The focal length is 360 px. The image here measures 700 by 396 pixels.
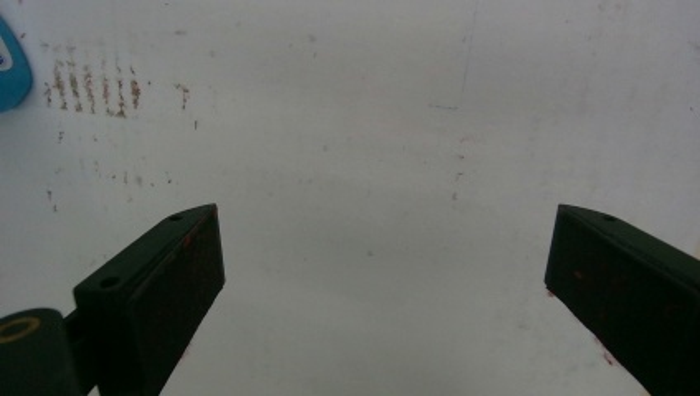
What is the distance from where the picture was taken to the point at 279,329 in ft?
0.847

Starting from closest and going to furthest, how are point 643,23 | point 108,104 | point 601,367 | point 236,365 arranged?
point 643,23, point 601,367, point 108,104, point 236,365

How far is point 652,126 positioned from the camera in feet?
0.597

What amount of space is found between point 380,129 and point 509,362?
169mm

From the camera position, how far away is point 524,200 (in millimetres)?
203

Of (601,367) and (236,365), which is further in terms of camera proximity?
(236,365)

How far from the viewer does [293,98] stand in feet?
0.708

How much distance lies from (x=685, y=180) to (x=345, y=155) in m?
0.181

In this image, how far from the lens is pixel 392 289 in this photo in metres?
0.233

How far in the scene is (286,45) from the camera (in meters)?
0.209

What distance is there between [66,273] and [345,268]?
231 millimetres

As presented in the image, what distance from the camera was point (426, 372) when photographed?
0.796ft

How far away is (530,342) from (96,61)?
13.16 inches

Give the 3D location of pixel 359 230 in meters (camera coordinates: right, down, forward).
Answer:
(0.006, 0.020, 0.228)

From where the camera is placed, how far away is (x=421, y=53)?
196 millimetres

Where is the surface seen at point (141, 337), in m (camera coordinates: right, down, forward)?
(-0.035, 0.024, 0.060)

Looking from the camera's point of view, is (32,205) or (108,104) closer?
(108,104)
